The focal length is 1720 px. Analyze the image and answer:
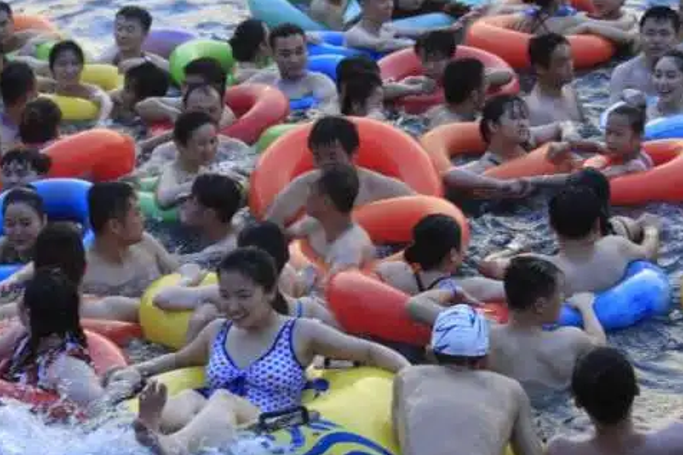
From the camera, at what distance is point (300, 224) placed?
9.21 meters

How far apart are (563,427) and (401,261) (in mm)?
1380

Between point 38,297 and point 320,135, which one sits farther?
point 320,135

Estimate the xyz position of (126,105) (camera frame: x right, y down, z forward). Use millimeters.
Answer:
(-1467, -835, 11758)

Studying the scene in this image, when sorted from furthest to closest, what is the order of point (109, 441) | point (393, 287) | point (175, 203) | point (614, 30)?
point (614, 30)
point (175, 203)
point (393, 287)
point (109, 441)

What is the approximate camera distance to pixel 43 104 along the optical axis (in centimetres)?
1063

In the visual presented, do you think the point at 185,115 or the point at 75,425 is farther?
the point at 185,115

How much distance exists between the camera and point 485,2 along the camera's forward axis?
13.5 meters

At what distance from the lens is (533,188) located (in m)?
10.2

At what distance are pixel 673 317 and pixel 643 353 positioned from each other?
0.40m

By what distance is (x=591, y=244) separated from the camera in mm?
8690

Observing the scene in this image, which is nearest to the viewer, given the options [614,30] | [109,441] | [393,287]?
[109,441]

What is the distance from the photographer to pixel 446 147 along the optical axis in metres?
10.6

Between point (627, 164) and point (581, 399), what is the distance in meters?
3.44

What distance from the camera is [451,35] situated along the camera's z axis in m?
11.6

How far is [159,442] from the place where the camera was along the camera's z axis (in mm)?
6740

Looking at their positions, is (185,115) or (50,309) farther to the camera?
(185,115)

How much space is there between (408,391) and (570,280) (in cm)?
195

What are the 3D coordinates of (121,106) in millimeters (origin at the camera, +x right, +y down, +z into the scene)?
(-1512, -828, 11796)

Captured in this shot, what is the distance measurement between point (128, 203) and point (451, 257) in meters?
1.71

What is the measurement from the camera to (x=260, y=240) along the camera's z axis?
8094 millimetres

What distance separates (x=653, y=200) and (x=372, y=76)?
2.01 m

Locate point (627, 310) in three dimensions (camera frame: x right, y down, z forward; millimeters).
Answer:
(1404, 409, 8496)
